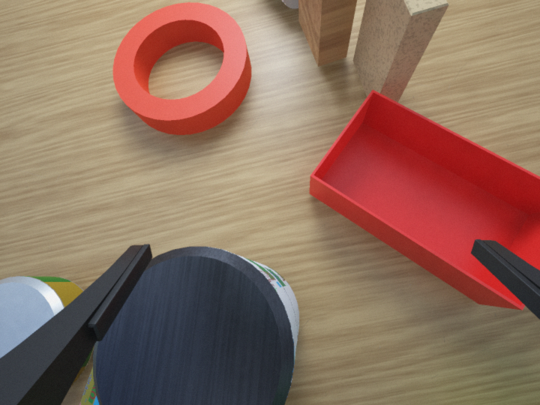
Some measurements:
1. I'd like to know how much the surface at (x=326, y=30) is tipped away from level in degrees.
90°.
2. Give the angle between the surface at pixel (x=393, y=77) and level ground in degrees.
90°.
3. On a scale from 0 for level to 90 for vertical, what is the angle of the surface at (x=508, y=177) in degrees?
90°.
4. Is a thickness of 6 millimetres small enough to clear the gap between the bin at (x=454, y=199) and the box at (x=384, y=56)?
Yep.
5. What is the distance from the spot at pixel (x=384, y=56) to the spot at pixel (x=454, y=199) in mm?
109 millimetres.
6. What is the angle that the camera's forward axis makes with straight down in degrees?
16°.
